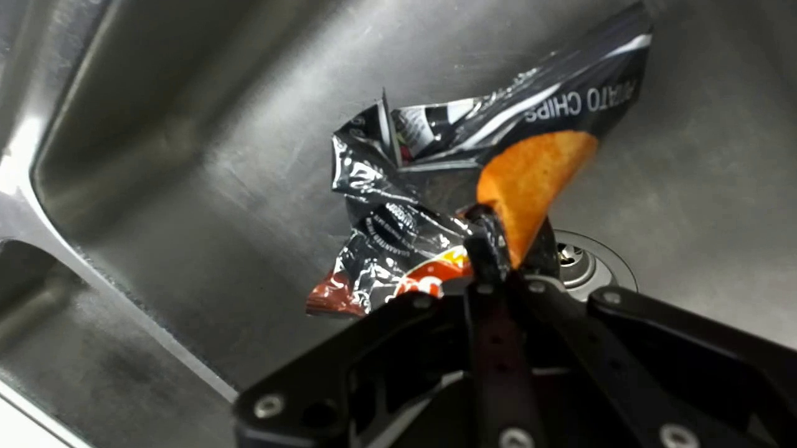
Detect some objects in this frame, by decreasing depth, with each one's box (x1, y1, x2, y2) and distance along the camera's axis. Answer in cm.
- metal sink drain: [554, 230, 638, 302], 35.1 cm
- stainless steel sink: [0, 0, 797, 447], 33.3 cm

